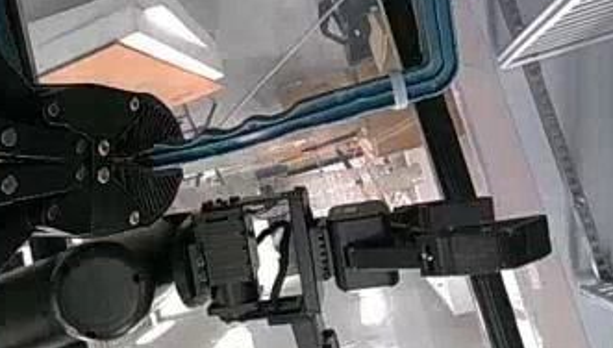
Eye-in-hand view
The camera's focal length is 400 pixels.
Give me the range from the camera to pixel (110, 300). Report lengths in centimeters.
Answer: 29.8 cm
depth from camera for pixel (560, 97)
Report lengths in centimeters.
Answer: 49.3 cm
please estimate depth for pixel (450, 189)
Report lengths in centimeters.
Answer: 50.0 cm
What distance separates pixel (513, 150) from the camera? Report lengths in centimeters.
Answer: 50.0 cm
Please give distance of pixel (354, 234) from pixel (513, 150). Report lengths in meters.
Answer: 0.313 m
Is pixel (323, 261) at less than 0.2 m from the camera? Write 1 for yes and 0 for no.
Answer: 0
